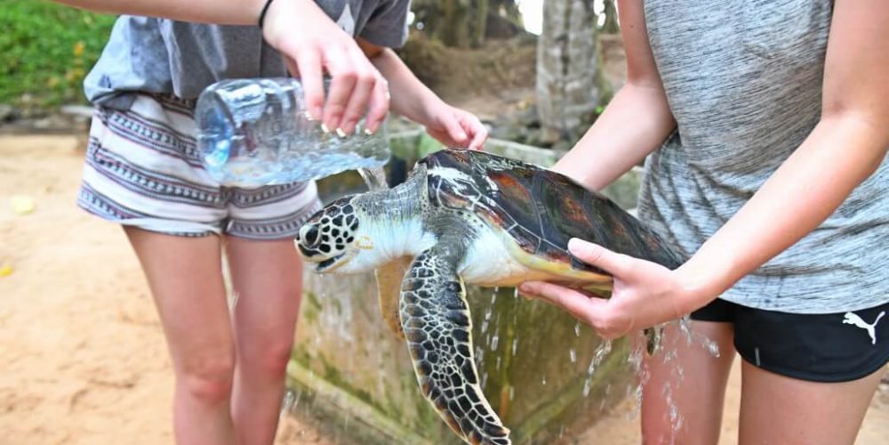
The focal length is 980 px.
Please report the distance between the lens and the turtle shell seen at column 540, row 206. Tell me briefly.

It's about 1027 millimetres away.

